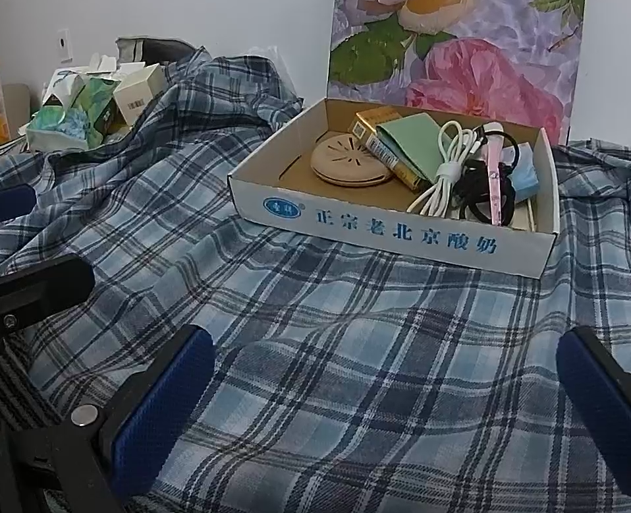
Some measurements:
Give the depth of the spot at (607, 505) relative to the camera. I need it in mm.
116 mm
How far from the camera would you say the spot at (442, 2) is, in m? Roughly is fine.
0.35 m
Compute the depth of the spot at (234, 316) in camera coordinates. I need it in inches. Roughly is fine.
10 in
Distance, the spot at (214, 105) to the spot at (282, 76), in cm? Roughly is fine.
14 cm
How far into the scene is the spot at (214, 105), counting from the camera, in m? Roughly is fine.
0.45 m
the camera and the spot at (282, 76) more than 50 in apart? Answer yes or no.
no
